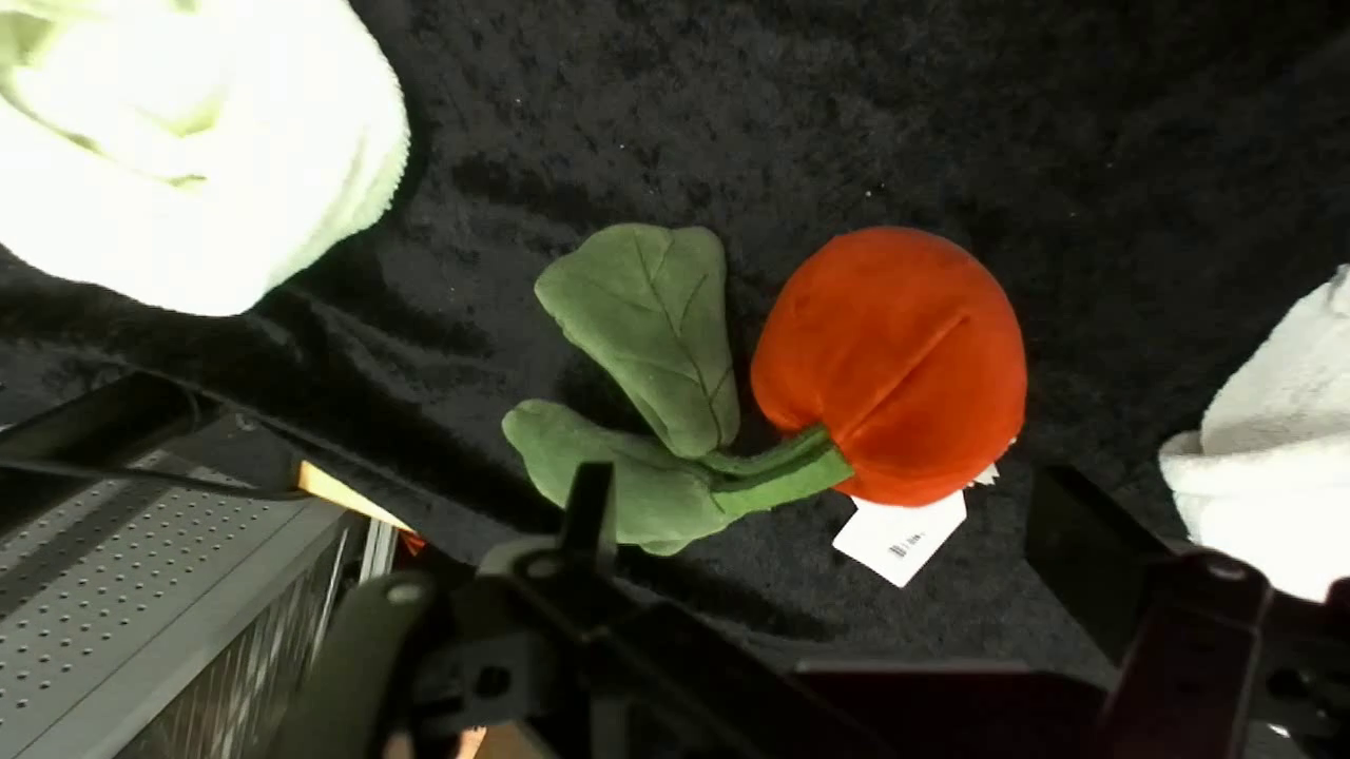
**If the matte green leaf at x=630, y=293 started tipping sideways toward the white tag at x=892, y=536, which side of the matte green leaf, left or right as the camera sees it, would need a brace?**
right

**Trimming the picture strip by strip from its bottom, does the white tag at x=892, y=536 survive longer than the matte green leaf?**
no

**If the white tag at x=892, y=536 and the matte green leaf were both pushed rightward across the camera's view, which of the white tag at x=892, y=536 or the matte green leaf would be in the lead?**
the white tag

